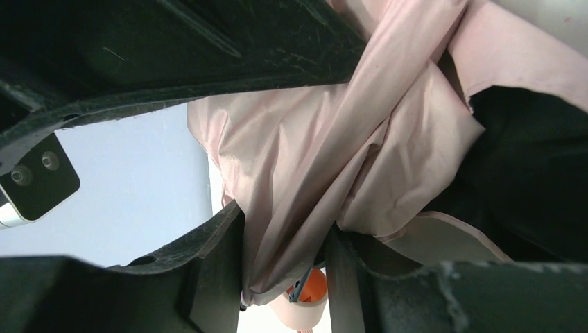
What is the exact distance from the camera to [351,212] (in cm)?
10.0

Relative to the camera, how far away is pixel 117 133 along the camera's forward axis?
1.674 ft

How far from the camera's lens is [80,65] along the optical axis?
8.1 cm

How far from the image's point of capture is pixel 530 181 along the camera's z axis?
83 mm

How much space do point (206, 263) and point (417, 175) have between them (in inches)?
2.73

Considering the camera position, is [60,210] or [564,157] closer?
[564,157]

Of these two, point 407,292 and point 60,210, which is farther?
point 60,210

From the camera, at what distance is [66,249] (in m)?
0.519

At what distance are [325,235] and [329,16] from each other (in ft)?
0.234

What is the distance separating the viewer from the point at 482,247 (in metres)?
0.099

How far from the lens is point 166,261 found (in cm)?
7.0

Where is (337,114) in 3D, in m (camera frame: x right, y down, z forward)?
(0.012, -0.017, 0.091)

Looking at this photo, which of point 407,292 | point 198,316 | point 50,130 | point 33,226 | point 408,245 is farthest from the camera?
point 33,226

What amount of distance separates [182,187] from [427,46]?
568 mm

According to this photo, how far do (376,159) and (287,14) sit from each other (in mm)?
50

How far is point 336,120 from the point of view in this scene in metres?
0.091

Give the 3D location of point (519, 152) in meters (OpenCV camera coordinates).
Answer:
(0.062, -0.005, 0.083)
